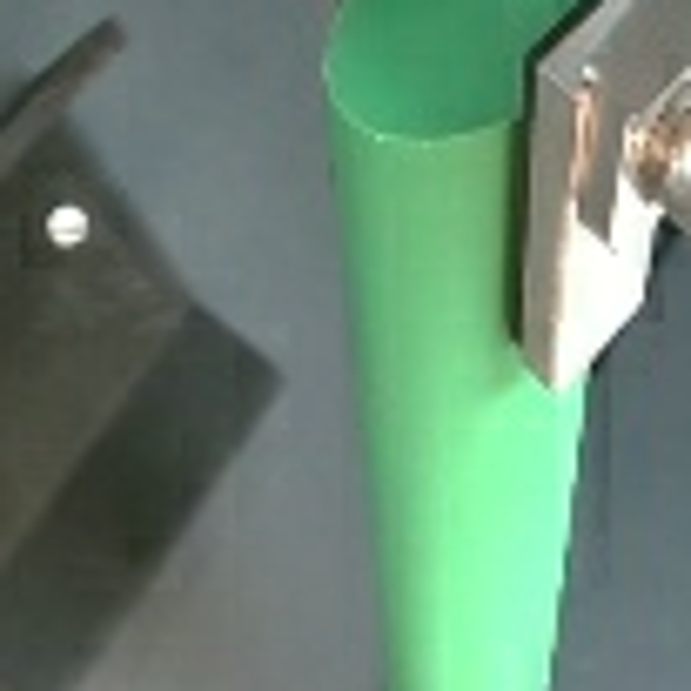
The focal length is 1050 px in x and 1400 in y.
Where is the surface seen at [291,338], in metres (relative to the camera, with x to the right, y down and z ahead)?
(-0.020, -0.001, 0.407)

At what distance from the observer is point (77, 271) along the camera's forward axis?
1.173 ft

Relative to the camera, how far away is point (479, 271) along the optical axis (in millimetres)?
129

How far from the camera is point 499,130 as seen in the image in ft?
0.38

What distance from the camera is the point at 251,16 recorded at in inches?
15.76

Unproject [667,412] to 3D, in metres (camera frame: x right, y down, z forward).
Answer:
(0.147, 0.023, 0.467)

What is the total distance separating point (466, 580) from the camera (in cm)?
17.1

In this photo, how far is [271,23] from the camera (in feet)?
1.33

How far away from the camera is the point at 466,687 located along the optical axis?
193mm

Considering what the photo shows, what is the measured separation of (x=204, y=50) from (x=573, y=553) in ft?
0.71

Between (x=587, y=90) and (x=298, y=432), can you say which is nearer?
(x=587, y=90)

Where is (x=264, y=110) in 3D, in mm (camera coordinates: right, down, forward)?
(-29, -66, 402)

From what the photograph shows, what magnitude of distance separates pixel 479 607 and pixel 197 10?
0.26 m

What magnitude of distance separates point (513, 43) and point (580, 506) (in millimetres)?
348

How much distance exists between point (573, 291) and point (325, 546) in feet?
0.98

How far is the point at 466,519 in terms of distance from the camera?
16.1 cm

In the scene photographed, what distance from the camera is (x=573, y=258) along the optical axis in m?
0.12

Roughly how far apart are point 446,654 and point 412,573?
18mm

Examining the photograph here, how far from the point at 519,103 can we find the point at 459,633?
87mm
